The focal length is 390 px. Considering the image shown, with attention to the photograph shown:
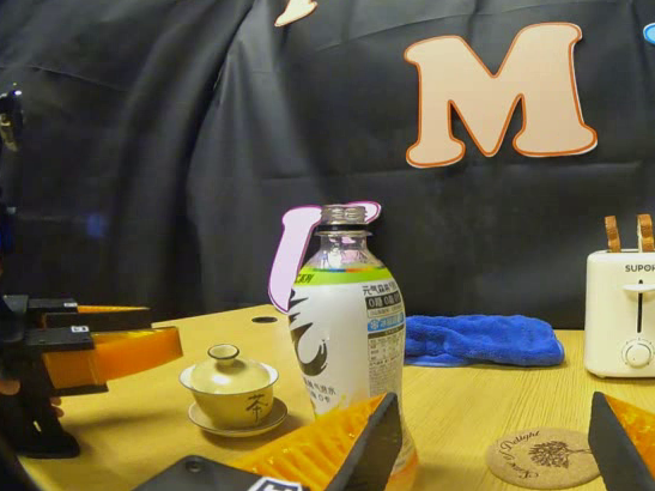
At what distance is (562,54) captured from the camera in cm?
57.7

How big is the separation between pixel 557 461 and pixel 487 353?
270mm

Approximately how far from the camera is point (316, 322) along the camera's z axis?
0.197m

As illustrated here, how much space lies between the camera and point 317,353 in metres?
0.198

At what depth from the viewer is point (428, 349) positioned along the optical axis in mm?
557

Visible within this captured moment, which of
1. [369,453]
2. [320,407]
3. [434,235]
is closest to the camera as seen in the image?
[369,453]

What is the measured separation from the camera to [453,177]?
0.758 metres

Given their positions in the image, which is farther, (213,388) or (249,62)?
(249,62)

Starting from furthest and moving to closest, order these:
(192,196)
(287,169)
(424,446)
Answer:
(192,196), (287,169), (424,446)

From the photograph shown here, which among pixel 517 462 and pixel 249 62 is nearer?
pixel 517 462

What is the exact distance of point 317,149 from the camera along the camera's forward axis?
3.348ft

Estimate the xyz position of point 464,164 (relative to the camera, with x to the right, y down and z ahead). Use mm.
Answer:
(272, -190, 740)

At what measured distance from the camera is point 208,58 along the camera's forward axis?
1.507m

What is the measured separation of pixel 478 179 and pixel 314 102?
563mm

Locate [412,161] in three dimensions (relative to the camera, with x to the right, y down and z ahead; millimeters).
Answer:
(177, -207, 808)

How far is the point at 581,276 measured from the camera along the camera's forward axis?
0.593m

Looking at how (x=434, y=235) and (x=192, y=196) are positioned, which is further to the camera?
(x=192, y=196)

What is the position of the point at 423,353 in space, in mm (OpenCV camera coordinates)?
(137, 189, 562)

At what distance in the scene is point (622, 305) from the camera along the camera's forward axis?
33.3cm

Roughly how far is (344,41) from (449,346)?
37.19 inches

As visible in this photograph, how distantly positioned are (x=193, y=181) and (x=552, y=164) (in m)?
1.355

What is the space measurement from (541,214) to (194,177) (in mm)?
1336

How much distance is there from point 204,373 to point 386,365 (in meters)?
0.233
